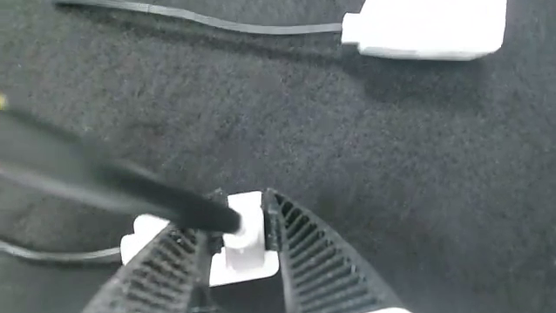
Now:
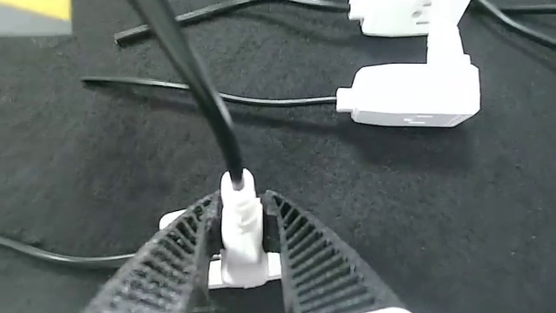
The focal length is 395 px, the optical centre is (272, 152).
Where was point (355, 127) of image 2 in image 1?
[361, 59]
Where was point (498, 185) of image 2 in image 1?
[508, 124]
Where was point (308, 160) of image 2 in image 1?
[308, 97]
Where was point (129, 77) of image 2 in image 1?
out of view
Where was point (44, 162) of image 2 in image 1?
[24, 99]
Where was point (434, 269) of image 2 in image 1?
[433, 211]
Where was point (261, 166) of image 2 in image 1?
[258, 103]
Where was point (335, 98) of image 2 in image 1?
[340, 26]
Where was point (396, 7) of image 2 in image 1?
out of view
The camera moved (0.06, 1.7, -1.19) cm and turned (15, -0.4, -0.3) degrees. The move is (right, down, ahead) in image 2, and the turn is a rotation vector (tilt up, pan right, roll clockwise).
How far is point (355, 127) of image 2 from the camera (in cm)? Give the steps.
Same point in image 1: (361, 59)
Lens distortion: small
Corrected for the turn = (361, 59) rotated by (-15, 0.4, 0.3) degrees = (362, 164)
Parallax in y = 164 − 127 = 37 px
Pixels from centre = 164 − 152 = 12 px
Depth = (focal length × move down − pixels from centre × move ahead) / parallax = (395 × 1.7 − 12 × (-1.19)) / 37 = (671.5 − (-14.28)) / 37 = 685.78 / 37 = 18.5 cm
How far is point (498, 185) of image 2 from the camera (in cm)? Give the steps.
Same point in image 1: (508, 124)
Lens distortion: small
Corrected for the turn = (508, 124) rotated by (-15, 0.4, 0.3) degrees = (516, 230)
Parallax in y = 230 − 185 = 45 px
Pixels from centre = 230 − 152 = 78 px
Depth = (focal length × move down − pixels from centre × move ahead) / parallax = (395 × 1.7 − 78 × (-1.19)) / 45 = (671.5 − (-92.82)) / 45 = 764.32 / 45 = 17.0 cm
